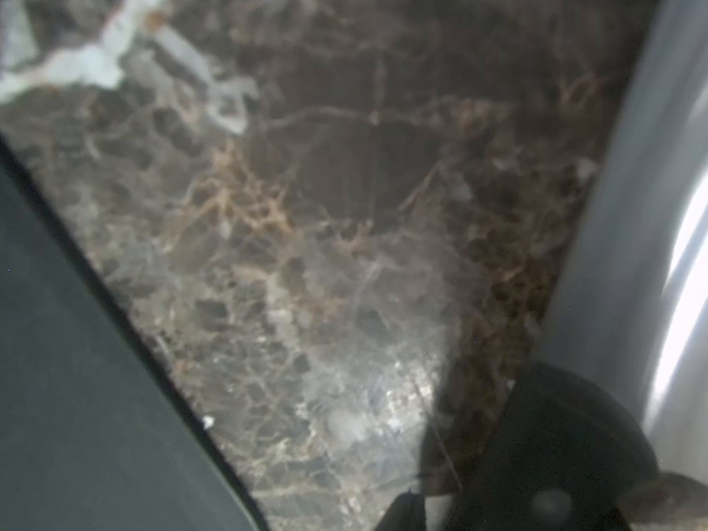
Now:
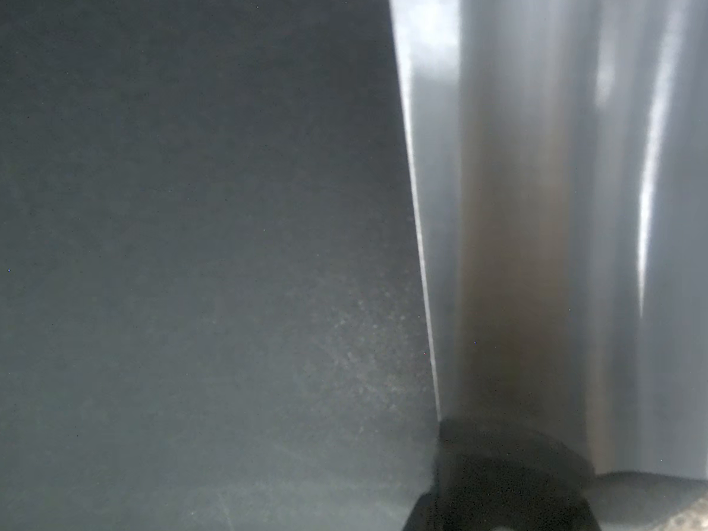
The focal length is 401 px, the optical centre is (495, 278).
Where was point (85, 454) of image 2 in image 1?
out of view
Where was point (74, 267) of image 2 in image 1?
out of view
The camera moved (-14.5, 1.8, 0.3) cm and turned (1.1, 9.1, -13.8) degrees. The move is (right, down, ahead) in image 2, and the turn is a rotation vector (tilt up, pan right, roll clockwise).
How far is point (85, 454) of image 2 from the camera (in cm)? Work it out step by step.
In image 1: out of view, so can't triangulate
Estimated depth ~ 10.0 cm
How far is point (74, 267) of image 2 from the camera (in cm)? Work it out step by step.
In image 1: out of view, so can't triangulate
Estimated depth ~ 8.2 cm
